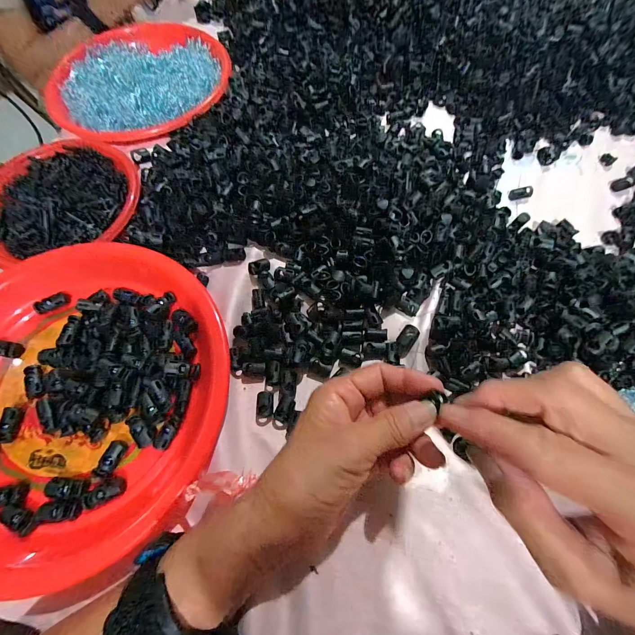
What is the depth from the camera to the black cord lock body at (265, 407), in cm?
24.5
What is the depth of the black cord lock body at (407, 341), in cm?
26.1
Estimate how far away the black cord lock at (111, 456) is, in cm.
23.0
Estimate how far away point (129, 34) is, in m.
0.36
